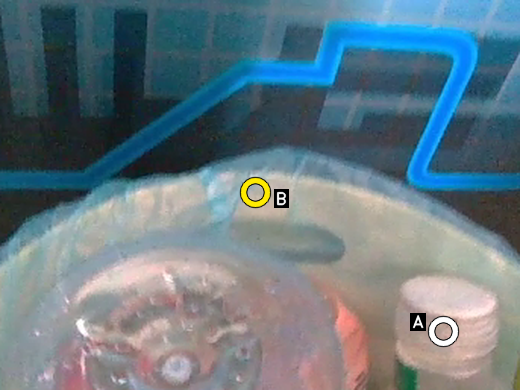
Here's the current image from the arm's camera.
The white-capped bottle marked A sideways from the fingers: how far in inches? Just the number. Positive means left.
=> -3.1
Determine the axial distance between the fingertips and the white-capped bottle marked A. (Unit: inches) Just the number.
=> 4.2
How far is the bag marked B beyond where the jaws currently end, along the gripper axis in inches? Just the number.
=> 6.4
